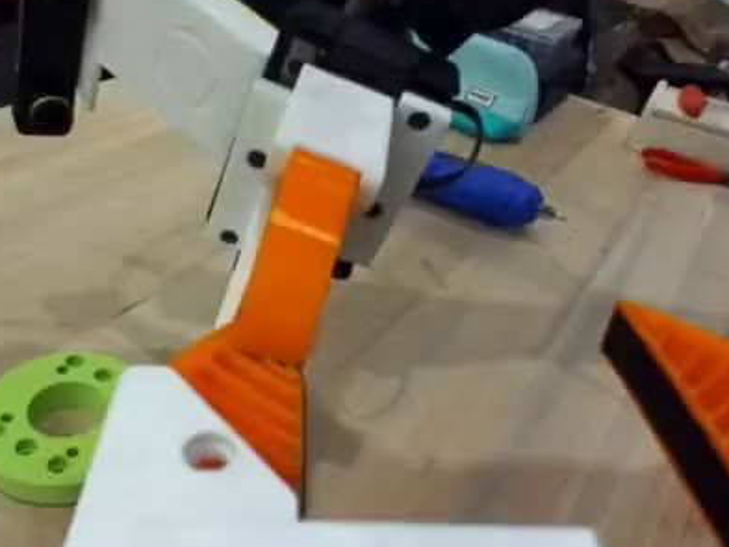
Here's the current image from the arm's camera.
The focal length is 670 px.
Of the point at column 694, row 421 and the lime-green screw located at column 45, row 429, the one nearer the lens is the point at column 694, row 421.
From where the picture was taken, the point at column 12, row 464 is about two hundred ninety-four millimetres away.
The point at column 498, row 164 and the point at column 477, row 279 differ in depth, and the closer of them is the point at column 477, row 279.
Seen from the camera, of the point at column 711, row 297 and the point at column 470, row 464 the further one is the point at column 711, row 297.
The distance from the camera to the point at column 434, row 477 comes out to three hundred fifty-six millimetres.
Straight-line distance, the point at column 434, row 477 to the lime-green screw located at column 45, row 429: two hundred three millimetres.
